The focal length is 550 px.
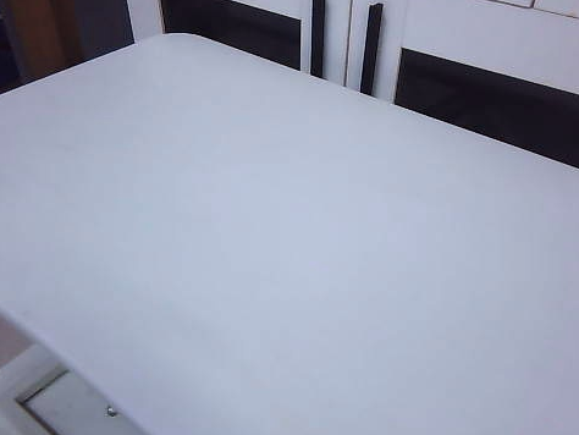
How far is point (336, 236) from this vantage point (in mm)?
454

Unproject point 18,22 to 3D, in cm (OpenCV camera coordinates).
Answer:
(-86.0, -61.8, 181.2)

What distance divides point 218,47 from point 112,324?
1.566ft

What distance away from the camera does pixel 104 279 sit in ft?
1.35

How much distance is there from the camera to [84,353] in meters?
0.36

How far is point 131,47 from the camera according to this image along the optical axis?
2.432 feet

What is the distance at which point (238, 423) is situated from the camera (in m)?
0.32

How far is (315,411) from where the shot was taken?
12.91 inches

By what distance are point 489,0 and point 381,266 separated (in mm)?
319

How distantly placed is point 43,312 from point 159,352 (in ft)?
0.30

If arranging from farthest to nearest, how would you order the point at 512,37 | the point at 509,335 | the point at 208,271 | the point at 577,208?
the point at 512,37 → the point at 577,208 → the point at 208,271 → the point at 509,335

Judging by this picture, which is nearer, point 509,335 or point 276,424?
point 276,424

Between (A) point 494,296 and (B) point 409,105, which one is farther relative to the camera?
(B) point 409,105

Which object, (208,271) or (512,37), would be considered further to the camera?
(512,37)

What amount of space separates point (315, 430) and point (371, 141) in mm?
330

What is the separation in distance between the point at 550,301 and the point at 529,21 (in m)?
0.30

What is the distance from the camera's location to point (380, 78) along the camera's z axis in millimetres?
684

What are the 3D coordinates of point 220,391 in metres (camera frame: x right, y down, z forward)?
(-0.042, 0.107, 0.337)

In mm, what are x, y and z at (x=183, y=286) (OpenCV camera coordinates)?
(-78, 51, 407)

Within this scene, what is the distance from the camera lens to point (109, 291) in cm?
40.2

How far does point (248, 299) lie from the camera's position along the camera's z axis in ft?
1.30

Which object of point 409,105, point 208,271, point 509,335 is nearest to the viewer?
point 509,335

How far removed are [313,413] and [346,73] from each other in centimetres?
48.7
